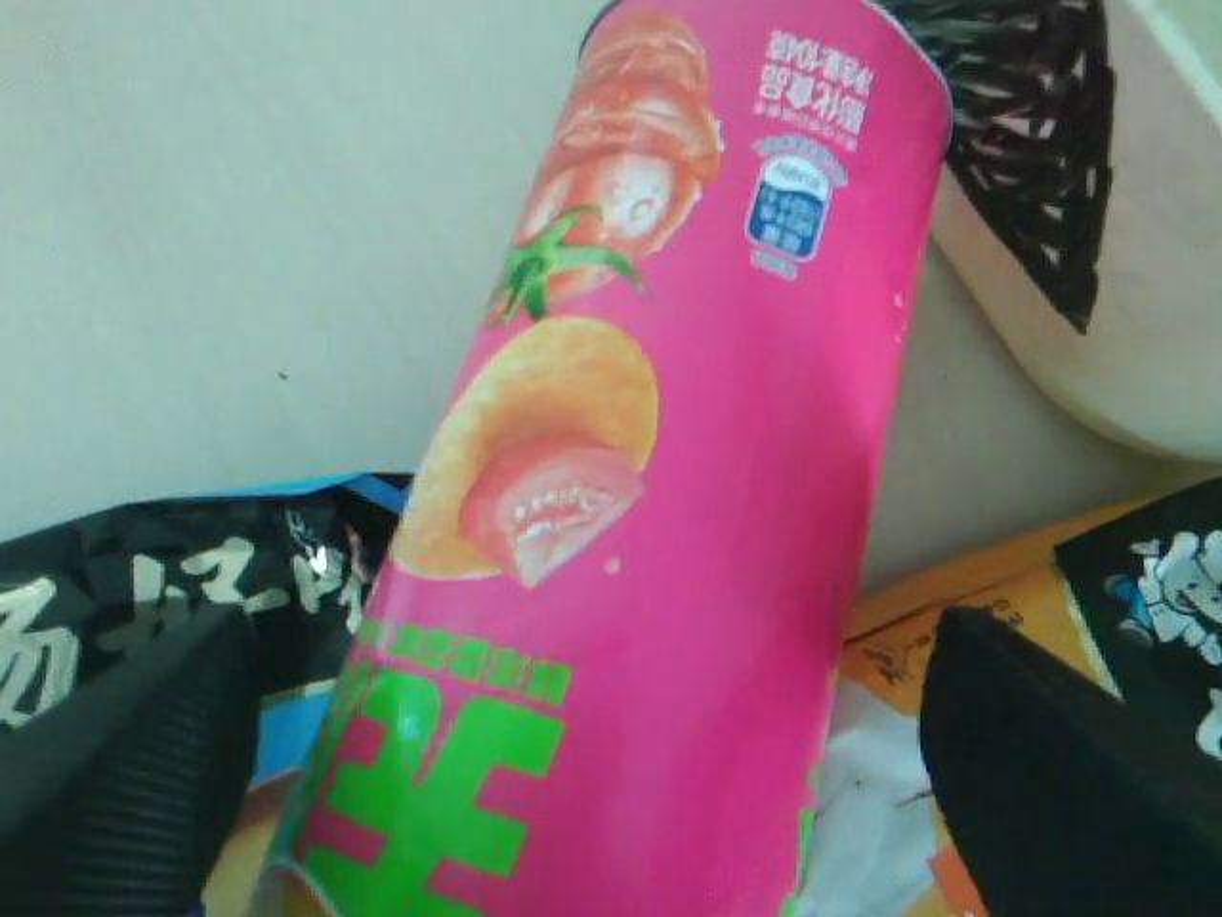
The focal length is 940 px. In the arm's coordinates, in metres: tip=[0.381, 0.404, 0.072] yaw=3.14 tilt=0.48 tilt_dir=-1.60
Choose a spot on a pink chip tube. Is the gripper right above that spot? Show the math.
Pink chip tube: at (650, 537)
Where the gripper would land: (603, 667)
Offset right in the picture ≈ 0.004 m
Offset up in the picture ≈ 0.017 m
Picture right, in the arm's axes = (cos(yaw), sin(yaw)) = (cos(3.14), sin(3.14)) = (-1.000, 0.002)
Picture up, in the arm's axes = (-sin(yaw), cos(yaw)) = (-0.002, -1.000)
Move = offset right × picture right + offset up × picture up = 0.004 × (-1.000, 0.002) + 0.017 × (-0.002, -1.000) = (-0.004, -0.017) m
Target = tip + move = (0.381, 0.404) + (-0.004, -0.017) = (0.377, 0.387) m
Distance to move = √((-0.004)² + (-0.017)²) = 0.017 m
Lined up (within 0.02 m)? 0.017 < 0.02, so yes
